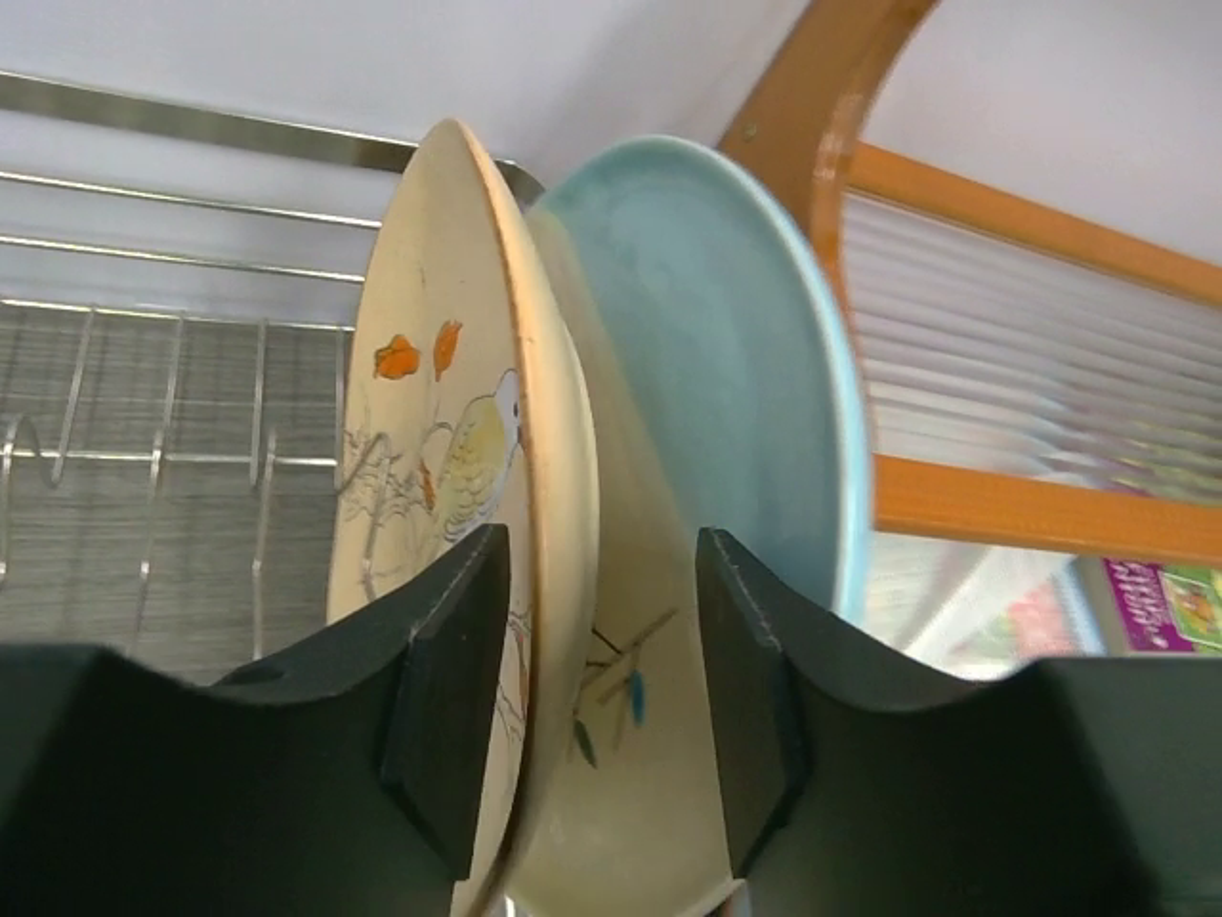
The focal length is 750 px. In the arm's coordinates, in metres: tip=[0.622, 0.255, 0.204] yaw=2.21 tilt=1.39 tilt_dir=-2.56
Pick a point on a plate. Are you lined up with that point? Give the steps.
Plate: pixel (694, 295)
Going straight down, the gripper lands at: (474, 701)
Offset right in the picture ≈ 0.018 m
Offset up in the picture ≈ 0.059 m
Picture right, in the arm's axes = (cos(yaw), sin(yaw)) = (cos(2.21), sin(2.21)) = (-0.597, 0.803)
Picture up, in the arm's axes = (-sin(yaw), cos(yaw)) = (-0.803, -0.597)
Move = offset right * picture right + offset up * picture up = 0.018 * (-0.597, 0.803) + 0.059 * (-0.803, -0.597) = (-0.058, -0.021) m
New position = tip + move = (0.622, 0.255) + (-0.058, -0.021) = (0.564, 0.234) m
Distance to move = sqrt((-0.058)^2 + (-0.021)^2) = 0.062 m
Lined up (within 0.02 m)? 0.062 >= 0.02, so no
